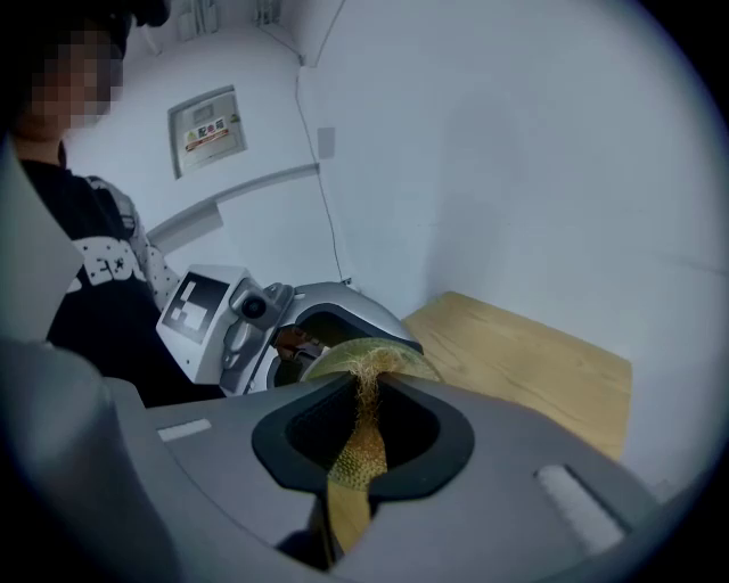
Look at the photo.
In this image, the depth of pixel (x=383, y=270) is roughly 40.1 inches.
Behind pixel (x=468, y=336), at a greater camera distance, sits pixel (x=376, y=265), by 25.9 inches.
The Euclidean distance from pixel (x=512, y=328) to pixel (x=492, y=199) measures 13.6 inches.
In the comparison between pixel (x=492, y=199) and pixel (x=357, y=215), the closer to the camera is pixel (x=492, y=199).
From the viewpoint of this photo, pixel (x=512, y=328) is 14.8 inches away.
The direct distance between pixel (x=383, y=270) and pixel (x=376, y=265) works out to 2.8 inches.
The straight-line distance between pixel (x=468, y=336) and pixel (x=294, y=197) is 46.8 inches.
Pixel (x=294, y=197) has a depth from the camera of 39.9 inches.
